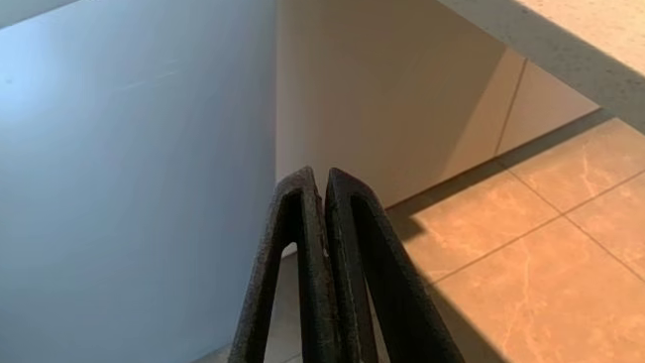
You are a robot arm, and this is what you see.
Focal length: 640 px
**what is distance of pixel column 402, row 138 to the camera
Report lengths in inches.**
Approx. 49.9 in

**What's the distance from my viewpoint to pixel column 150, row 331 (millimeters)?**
Approx. 1054 mm

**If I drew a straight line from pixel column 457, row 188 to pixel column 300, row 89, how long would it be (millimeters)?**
Approx. 702 mm

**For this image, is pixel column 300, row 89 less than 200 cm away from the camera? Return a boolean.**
True

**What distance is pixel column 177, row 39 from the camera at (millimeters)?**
Approx. 742 mm

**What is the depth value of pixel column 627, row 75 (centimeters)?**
Approx. 48.0 cm

